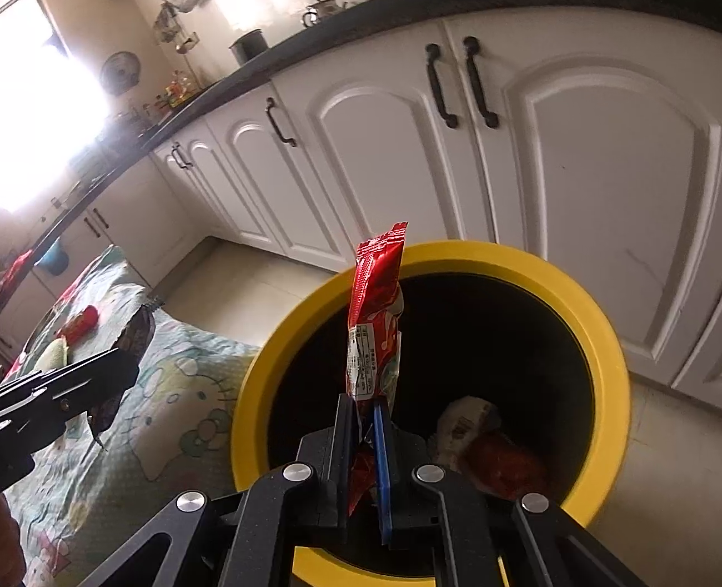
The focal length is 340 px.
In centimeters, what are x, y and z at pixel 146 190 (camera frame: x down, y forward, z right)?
(-54.0, 142.2, -107.3)

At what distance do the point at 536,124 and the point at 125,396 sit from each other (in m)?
0.52

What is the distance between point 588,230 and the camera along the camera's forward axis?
396 millimetres

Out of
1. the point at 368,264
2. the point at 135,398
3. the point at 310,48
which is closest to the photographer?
the point at 368,264

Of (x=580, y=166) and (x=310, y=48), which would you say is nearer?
(x=580, y=166)

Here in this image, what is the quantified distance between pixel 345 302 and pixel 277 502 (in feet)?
0.79

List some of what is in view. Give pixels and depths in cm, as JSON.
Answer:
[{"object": "slim red plastic sachet", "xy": [374, 324], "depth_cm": 11.8}]

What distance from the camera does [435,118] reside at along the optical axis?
44.0 centimetres

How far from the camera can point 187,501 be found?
0.195ft

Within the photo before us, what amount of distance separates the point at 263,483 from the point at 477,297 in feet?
0.81

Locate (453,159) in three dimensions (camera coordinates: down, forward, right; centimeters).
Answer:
(-20.6, 48.0, 14.0)

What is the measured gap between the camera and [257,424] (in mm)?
232

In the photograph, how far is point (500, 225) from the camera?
20.07 inches

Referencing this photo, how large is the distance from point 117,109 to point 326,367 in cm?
227.9

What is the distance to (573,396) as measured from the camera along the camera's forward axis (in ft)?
0.66

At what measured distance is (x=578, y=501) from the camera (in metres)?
0.12

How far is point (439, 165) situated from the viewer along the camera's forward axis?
0.51m

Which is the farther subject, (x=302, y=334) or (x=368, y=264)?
(x=302, y=334)
